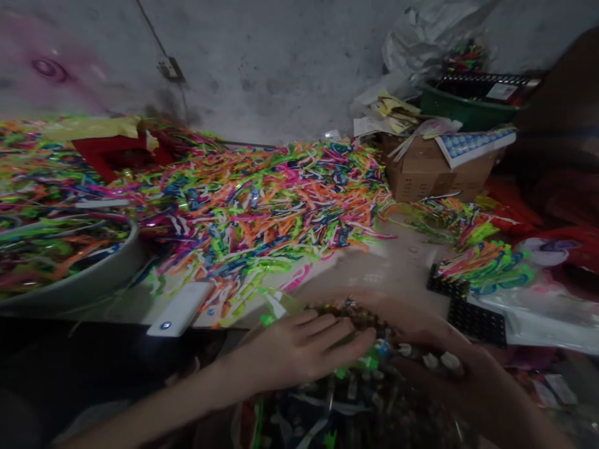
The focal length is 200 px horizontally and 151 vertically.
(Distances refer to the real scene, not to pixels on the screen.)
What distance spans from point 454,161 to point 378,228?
16.26 inches

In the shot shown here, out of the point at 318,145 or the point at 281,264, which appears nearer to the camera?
the point at 281,264

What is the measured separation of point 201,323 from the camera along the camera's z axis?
49.2 centimetres

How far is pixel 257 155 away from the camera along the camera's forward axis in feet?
2.820

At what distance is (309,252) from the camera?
0.623m

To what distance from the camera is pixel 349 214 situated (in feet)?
2.501

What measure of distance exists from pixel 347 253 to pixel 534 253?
1.481 feet

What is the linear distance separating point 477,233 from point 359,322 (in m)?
0.577

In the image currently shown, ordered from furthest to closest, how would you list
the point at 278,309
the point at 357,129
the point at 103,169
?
1. the point at 103,169
2. the point at 357,129
3. the point at 278,309

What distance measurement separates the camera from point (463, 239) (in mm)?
593

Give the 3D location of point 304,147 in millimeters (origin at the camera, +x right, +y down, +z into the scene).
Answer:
(25, -418, 810)

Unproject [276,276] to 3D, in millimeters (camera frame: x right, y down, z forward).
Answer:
(-61, 200, 588)

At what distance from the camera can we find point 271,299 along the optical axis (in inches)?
9.15

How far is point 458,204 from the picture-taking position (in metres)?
0.671

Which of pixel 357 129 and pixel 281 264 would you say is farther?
pixel 357 129

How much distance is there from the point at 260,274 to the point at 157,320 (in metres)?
0.240

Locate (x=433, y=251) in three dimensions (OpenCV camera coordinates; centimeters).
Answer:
(44.3, 12.0, 58.4)

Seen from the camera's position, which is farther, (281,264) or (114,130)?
(114,130)

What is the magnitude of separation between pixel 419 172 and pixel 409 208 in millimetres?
204

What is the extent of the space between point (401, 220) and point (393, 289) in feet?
1.277

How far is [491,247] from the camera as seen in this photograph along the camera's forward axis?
371mm

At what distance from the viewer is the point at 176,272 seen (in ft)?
2.082

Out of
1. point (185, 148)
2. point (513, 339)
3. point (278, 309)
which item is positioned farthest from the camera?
point (185, 148)
